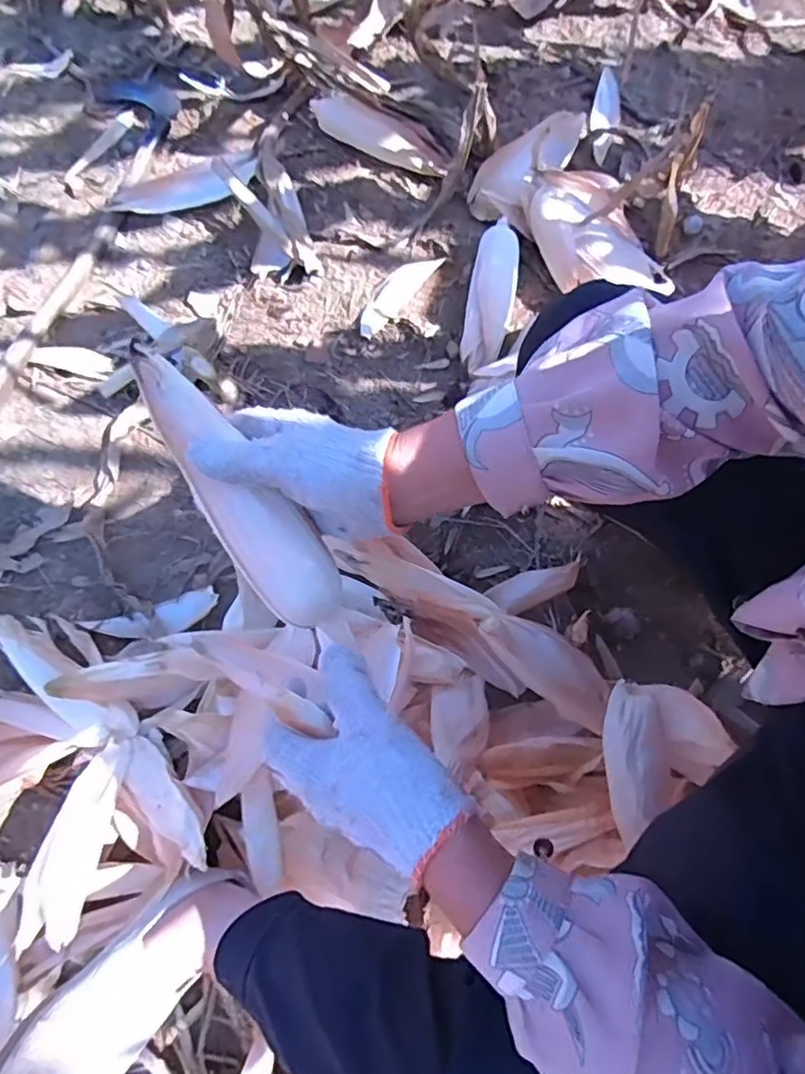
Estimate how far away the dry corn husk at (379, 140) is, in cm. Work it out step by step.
Endpoints: (309, 104), (449, 164)
True size: about 21.8 cm
Size in pixels = sqrt((449 - 309)^2 + (164 - 104)^2) = 152 px
Focal length: about 610 px
Distance = focal length * true size / size in pixels = 610 * 21.8 / 152 = 87.5 cm
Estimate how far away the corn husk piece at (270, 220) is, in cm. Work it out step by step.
Endpoints: (265, 150), (309, 274)
True size: about 18.5 cm
Size in pixels = sqrt((309 - 265)^2 + (274 - 150)^2) = 132 px
Distance = focal length * true size / size in pixels = 610 * 18.5 / 132 = 85.5 cm
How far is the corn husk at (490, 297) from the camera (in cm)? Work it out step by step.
Endpoints: (503, 219), (474, 374)
True size: about 21.6 cm
Size in pixels = sqrt((503 - 474)^2 + (374 - 219)^2) = 158 px
Distance = focal length * true size / size in pixels = 610 * 21.6 / 158 = 83.4 cm
